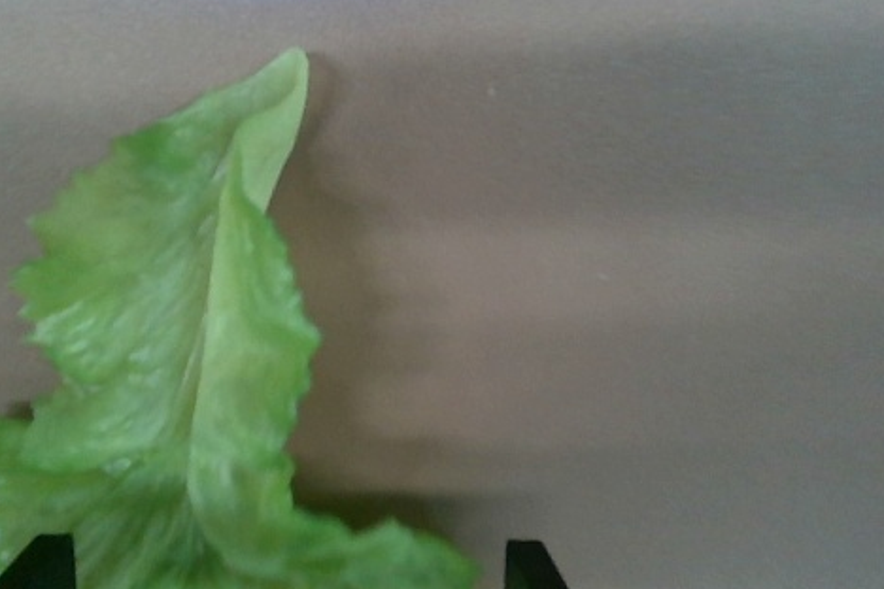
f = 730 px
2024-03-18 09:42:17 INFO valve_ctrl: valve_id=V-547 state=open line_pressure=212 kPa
Quick sanity check: is the leaf at (189, 401) closer than 0.96 inches to the end effector tips?
No
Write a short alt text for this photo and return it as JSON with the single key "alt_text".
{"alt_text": "A frilly green lettuce leaf on a plain brownish-grey surface"}
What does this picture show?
It shows a crinkled green leaf that looks like lettuce, lying on the left side of a plain brownish-grey surface.
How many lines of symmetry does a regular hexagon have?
A regular hexagon has six lines of symmetry.
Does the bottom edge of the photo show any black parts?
Yes, two black tips.
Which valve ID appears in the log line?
V-547
